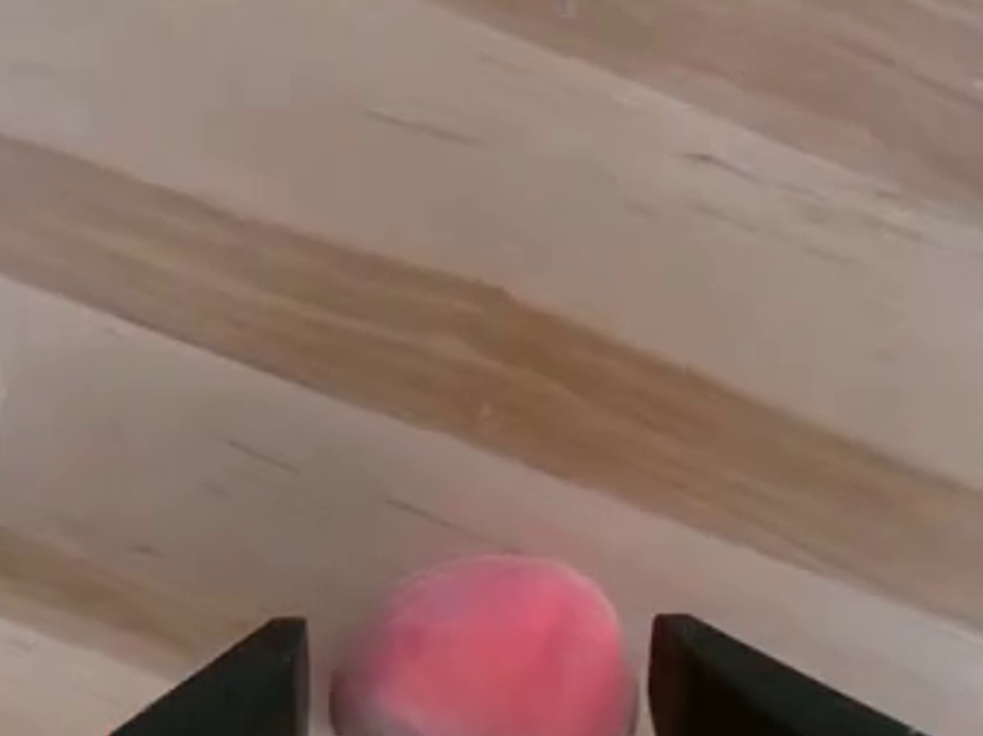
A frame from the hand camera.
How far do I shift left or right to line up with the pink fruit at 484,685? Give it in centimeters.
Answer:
Should be 0.1 cm to the left.
